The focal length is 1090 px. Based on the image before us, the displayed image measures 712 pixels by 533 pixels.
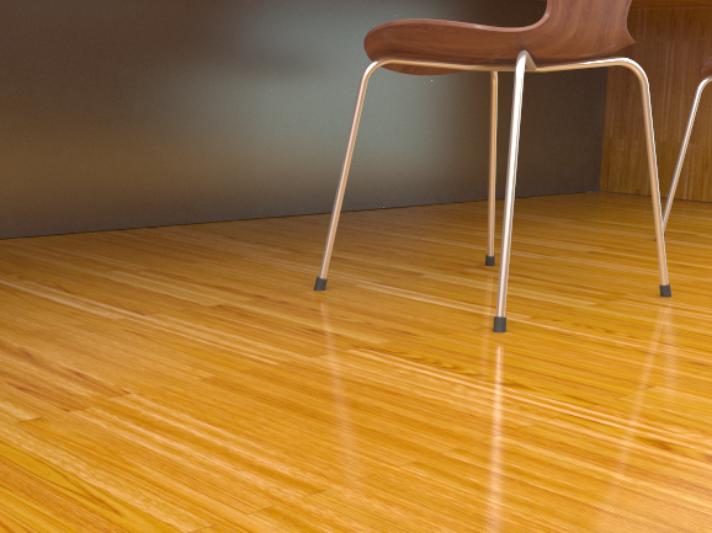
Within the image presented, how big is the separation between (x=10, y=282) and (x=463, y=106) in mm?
1591

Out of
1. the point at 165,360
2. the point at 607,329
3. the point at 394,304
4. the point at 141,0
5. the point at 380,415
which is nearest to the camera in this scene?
the point at 380,415

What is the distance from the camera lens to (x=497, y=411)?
1070 millimetres

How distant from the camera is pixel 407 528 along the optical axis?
779mm

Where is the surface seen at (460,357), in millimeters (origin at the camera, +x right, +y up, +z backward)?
(123, -108, -1285)

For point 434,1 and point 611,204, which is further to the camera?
point 611,204

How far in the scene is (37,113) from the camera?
2143 millimetres

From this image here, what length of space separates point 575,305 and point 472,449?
2.30ft

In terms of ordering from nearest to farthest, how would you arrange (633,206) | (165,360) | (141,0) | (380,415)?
(380,415), (165,360), (141,0), (633,206)

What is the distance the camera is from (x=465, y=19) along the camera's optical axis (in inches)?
115

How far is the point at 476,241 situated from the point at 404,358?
1019mm

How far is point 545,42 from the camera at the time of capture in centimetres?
149

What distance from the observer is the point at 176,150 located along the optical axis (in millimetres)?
2369

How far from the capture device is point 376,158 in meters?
2.78

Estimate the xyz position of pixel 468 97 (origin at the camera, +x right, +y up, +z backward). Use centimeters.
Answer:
(31, 46, -298)

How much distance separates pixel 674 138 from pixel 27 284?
2184mm

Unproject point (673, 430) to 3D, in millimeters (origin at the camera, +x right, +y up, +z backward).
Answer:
(301, -156, -1022)

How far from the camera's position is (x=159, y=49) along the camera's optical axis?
231cm

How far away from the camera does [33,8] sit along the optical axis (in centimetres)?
211

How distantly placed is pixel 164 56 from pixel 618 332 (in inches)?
50.0

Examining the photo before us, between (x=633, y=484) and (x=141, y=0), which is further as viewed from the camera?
(x=141, y=0)

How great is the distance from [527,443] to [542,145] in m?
2.35

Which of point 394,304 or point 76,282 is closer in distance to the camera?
point 394,304
